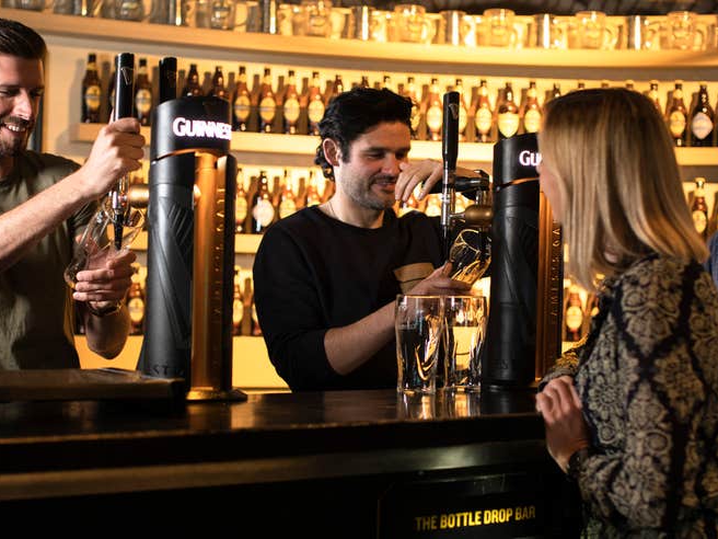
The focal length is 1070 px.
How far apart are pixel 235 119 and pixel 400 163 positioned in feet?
7.13

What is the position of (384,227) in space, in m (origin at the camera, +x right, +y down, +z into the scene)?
(0.06, -0.10, 2.65)

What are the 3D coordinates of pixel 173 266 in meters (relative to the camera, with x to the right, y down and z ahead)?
(-0.30, 0.00, 1.69)

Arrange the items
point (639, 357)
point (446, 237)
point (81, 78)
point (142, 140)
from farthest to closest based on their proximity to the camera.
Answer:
point (81, 78) → point (446, 237) → point (142, 140) → point (639, 357)

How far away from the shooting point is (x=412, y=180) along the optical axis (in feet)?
7.75

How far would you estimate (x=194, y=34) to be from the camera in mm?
4288

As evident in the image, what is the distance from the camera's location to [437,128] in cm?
497

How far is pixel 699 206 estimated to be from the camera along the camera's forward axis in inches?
196

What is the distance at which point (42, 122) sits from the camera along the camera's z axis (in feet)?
14.1

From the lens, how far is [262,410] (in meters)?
1.58

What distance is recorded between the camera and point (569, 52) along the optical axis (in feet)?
15.2

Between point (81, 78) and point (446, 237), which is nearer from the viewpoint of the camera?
point (446, 237)

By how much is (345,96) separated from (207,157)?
1.03m

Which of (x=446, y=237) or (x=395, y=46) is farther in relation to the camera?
(x=395, y=46)

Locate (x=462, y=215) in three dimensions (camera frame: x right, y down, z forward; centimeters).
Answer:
(21, -11, 214)

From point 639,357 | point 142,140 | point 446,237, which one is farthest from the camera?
point 446,237

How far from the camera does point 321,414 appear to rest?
1.54m

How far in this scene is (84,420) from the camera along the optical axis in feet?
4.46

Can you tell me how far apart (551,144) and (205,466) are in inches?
24.3

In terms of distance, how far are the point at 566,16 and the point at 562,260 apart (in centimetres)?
298

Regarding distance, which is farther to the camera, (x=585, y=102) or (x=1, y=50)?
(x=1, y=50)

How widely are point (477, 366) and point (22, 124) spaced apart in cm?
104

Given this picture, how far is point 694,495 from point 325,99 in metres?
3.72
